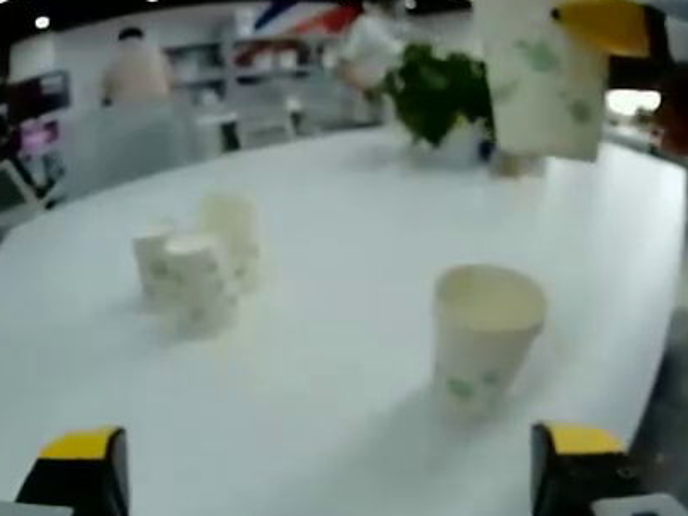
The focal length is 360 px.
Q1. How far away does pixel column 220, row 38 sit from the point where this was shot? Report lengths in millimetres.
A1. 4406

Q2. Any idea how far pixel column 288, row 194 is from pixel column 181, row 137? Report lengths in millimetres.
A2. 603

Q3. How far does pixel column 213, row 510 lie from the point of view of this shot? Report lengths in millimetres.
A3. 167

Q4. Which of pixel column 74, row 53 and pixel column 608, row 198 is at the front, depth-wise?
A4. pixel column 608, row 198

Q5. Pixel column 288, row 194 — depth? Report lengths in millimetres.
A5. 688

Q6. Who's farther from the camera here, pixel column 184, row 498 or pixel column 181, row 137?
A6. pixel column 181, row 137

